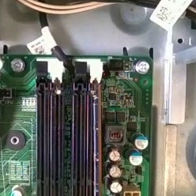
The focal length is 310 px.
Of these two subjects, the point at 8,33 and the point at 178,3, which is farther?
the point at 8,33

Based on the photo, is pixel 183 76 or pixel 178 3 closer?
pixel 178 3

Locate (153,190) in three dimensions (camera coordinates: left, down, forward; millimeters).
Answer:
(-36, 59, 200)

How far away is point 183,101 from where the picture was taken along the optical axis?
194mm

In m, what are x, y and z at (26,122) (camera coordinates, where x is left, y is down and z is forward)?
(0.042, 0.014, 0.180)

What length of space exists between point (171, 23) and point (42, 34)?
7.5 centimetres

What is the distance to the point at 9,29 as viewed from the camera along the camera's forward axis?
187 millimetres

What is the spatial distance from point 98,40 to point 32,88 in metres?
0.050

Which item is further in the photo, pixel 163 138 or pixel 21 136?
pixel 163 138

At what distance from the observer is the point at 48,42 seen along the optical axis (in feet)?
0.586

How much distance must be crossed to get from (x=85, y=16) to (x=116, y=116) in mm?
64

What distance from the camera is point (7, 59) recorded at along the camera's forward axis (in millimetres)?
178

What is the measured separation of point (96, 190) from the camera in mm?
166

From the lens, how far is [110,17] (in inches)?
7.65

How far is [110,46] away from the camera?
0.195 meters

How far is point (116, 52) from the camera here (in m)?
0.195

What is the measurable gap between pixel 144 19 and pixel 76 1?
44mm

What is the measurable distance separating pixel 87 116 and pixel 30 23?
6.7 centimetres

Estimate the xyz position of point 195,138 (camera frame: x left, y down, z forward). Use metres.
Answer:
(-0.063, 0.027, 0.205)

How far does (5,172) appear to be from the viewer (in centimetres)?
17.9

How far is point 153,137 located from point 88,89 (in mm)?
57
